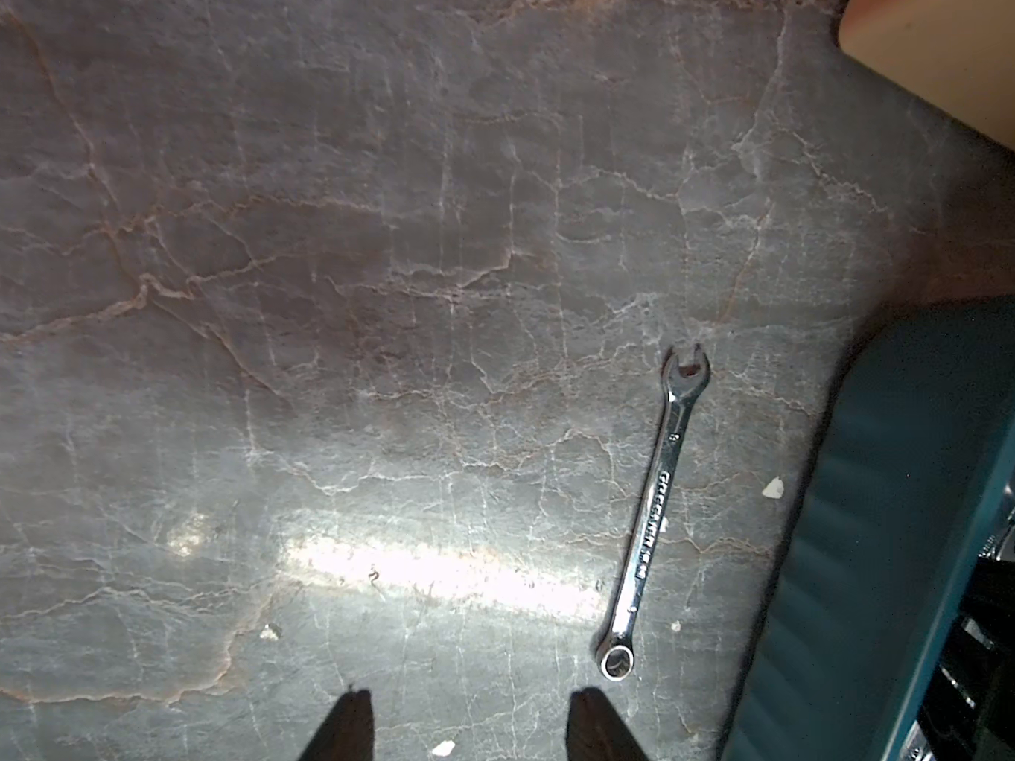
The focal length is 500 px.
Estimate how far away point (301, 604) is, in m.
0.172
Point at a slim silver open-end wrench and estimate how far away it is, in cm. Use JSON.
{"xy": [686, 379], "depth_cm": 17.5}
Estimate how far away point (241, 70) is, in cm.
13.5
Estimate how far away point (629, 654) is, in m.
0.194
